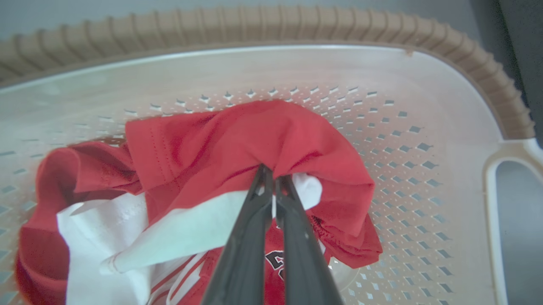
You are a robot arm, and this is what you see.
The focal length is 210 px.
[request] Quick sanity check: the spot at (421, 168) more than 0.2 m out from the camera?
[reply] no
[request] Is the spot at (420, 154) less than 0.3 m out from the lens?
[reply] yes
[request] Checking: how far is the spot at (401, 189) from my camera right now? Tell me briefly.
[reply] Approximately 0.155 m.
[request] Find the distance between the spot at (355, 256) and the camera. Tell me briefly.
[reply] Depth: 0.178 m.
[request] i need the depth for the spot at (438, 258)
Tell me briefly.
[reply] Looks like 0.139 m.
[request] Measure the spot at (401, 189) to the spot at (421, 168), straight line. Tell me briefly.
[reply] Best guess: 0.025 m.
